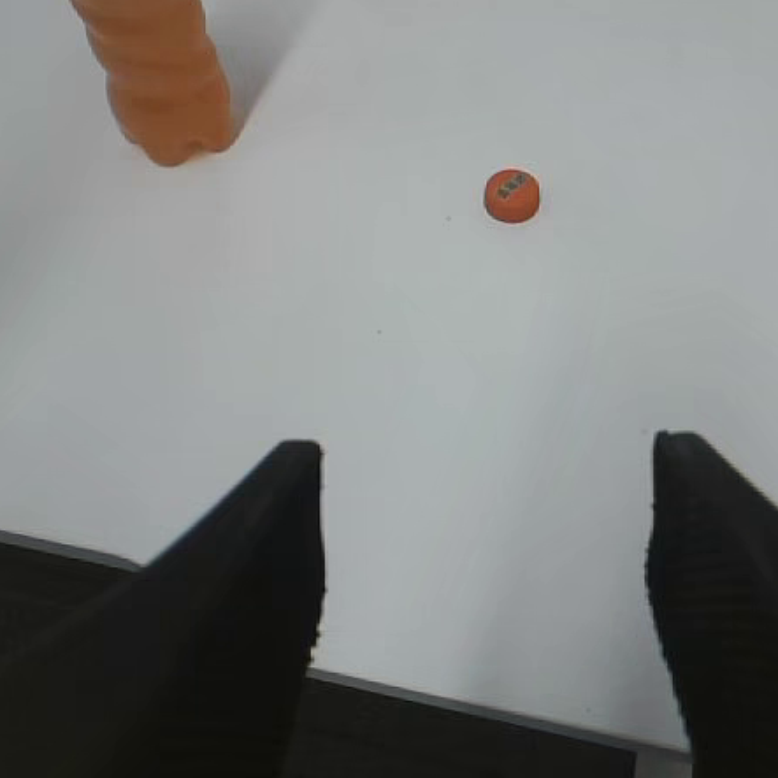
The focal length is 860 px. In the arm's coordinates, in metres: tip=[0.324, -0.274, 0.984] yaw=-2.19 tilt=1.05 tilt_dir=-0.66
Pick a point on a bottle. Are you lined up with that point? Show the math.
Bottle: pixel (136, 0)
Where the gripper would land if lowered vertically: (447, 767)
Gap right in the image ≈ -0.143 m
Gap up in the image ≈ 0.294 m
Image right, in the arm's axes = (cos(yaw), sin(yaw)) = (cos(-2.19), sin(-2.19)) = (-0.580, -0.814)
Image up, in the arm's axes = (-sin(yaw), cos(yaw)) = (0.814, -0.580)
Move = gap right · image right + gap up · image up = -0.143 · (-0.580, -0.814) + 0.294 · (0.814, -0.580) = (0.322, -0.054) m
Target = tip + move = (0.324, -0.274) + (0.322, -0.054) = (0.646, -0.328) m
Length of the move = √(0.322² + (-0.054)²) = 0.326 m
Lined up (within 0.02 m)? 0.326 ≥ 0.02, so no
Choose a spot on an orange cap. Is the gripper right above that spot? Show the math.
Orange cap: pixel (510, 190)
Where the gripper would land if lowered vertically: (447, 767)
Gap right in the image ≈ 0.027 m
Gap up in the image ≈ 0.261 m
Image right, in the arm's axes = (cos(yaw), sin(yaw)) = (cos(-2.19), sin(-2.19)) = (-0.580, -0.814)
Image up, in the arm's axes = (-sin(yaw), cos(yaw)) = (0.814, -0.580)
Move = gap right · image right + gap up · image up = 0.027 · (-0.580, -0.814) + 0.261 · (0.814, -0.580) = (0.197, -0.173) m
Target = tip + move = (0.324, -0.274) + (0.197, -0.173) = (0.521, -0.447) m
Length of the move = √(0.197² + (-0.173)²) = 0.262 m
Lined up (within 0.02 m)? 0.262 ≥ 0.02, so no
